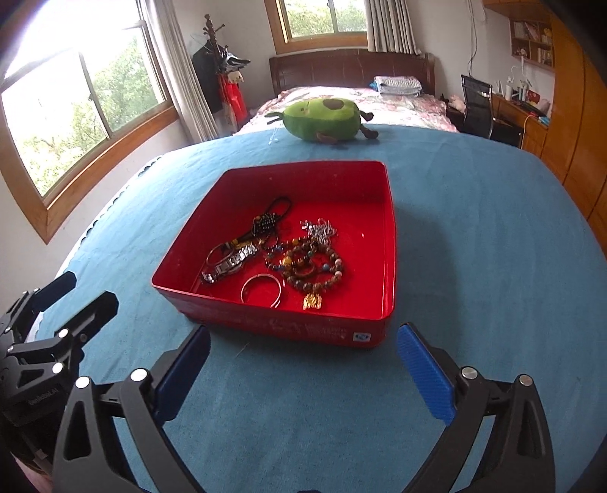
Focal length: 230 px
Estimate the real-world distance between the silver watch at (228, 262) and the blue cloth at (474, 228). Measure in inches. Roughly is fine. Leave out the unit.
14
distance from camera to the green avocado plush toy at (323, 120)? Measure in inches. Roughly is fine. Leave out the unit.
17
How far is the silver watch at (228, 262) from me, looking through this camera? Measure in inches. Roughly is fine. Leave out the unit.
11
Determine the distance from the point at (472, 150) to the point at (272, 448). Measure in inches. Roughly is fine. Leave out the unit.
26
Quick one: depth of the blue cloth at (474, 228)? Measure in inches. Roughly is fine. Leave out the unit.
10
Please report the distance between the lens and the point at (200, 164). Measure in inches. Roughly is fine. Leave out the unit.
22
